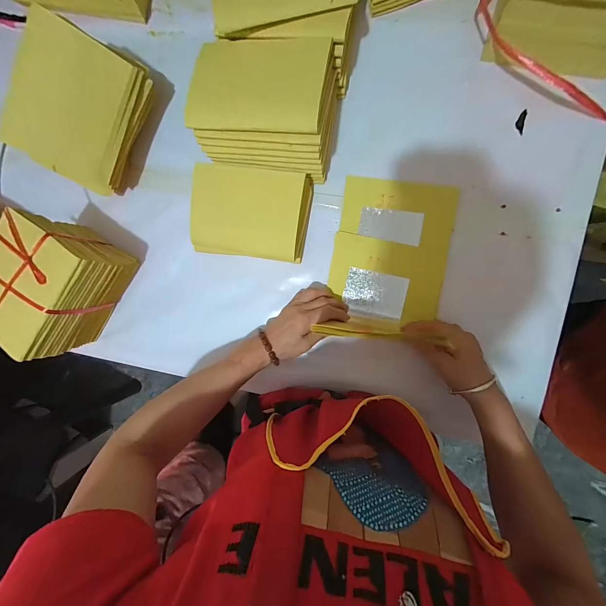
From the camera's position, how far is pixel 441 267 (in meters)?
0.411

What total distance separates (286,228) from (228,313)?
25.6cm

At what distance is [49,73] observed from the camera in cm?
34.1

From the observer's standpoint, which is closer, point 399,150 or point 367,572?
point 367,572

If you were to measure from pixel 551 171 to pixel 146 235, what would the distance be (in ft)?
1.962

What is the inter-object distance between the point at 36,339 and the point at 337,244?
421 mm

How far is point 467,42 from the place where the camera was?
15.16 inches

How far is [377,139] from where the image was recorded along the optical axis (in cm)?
46.2

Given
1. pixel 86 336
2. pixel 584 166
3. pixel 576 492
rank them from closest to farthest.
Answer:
pixel 584 166 → pixel 86 336 → pixel 576 492

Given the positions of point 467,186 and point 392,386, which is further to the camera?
point 392,386

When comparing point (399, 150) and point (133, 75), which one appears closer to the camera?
point (133, 75)

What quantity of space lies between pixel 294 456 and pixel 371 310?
9.89 inches

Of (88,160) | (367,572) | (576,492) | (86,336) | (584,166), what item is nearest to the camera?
(367,572)

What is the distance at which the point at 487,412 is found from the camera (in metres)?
0.340

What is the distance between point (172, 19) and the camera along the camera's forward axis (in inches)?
18.06

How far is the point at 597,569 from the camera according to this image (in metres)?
1.334

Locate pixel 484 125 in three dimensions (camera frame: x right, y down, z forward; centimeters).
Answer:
(25.2, -24.6, 40.1)

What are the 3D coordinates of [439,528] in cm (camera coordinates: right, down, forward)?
(9.3, 15.4, 19.7)

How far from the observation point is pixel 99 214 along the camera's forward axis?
502mm

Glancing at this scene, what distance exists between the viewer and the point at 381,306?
0.425 m

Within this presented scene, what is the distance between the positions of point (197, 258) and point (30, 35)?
0.314 m

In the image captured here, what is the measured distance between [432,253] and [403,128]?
0.203m

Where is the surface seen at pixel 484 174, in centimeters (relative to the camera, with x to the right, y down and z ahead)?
(25.6, -18.1, 40.7)
